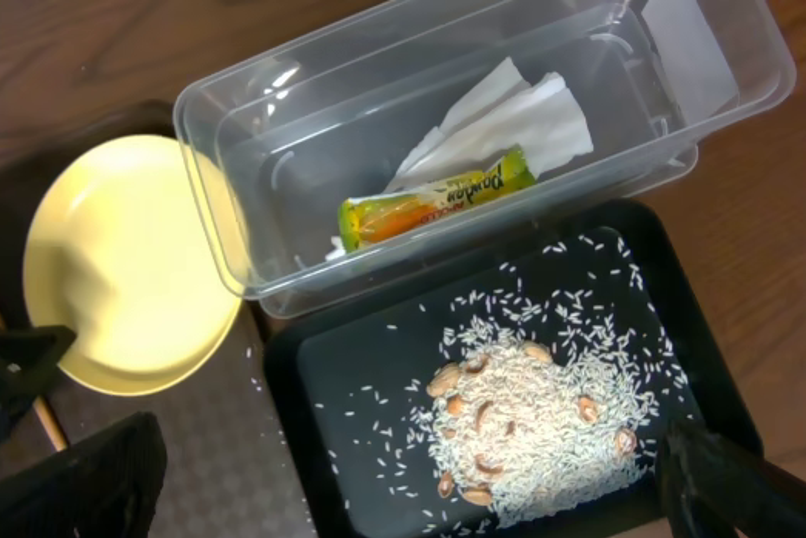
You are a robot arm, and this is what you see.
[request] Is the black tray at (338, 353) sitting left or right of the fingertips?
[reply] left
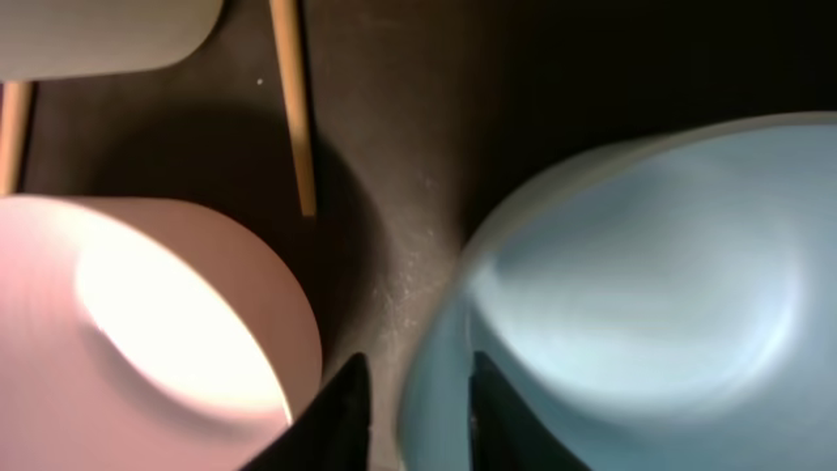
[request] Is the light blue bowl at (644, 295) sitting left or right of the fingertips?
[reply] right
